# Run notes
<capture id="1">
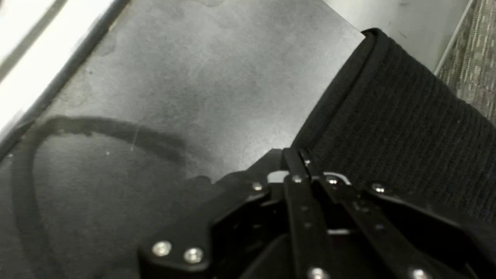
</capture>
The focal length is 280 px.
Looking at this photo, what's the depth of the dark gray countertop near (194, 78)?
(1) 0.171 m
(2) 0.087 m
1
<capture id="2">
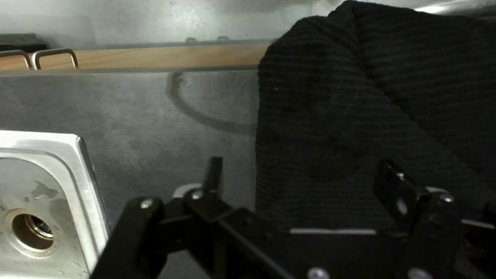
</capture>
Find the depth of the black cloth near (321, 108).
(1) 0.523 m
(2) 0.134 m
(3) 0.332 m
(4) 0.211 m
4
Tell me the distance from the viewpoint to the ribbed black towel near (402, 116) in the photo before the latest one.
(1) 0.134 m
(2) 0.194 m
2
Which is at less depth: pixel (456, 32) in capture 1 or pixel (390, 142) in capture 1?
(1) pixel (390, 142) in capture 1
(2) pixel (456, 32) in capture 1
1
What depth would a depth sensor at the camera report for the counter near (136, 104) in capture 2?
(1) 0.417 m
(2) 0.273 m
2
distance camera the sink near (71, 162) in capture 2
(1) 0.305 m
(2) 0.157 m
1
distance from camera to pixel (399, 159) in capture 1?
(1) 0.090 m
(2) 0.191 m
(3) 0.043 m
2
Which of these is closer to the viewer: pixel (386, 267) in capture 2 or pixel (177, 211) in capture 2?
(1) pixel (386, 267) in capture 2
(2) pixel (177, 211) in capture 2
1
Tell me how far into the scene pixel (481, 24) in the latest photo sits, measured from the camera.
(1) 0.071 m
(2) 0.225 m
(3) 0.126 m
2
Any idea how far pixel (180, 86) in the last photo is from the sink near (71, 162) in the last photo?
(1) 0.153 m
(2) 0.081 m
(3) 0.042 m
1
